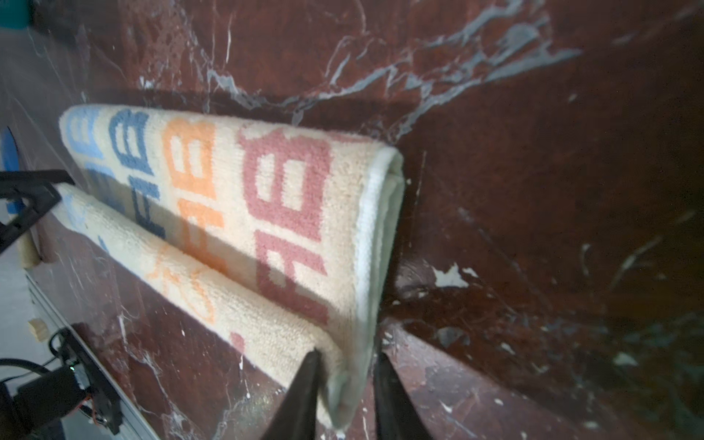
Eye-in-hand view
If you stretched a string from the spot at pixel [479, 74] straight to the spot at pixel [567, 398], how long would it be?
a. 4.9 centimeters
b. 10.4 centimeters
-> b.
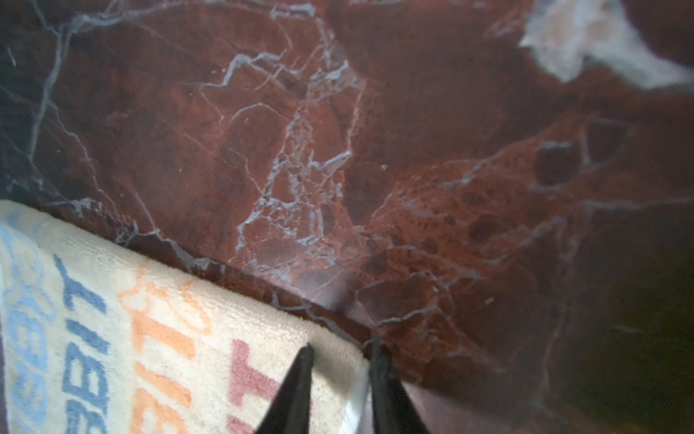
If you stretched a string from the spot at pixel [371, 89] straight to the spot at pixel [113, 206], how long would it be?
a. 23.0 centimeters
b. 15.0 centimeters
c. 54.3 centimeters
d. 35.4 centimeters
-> b.
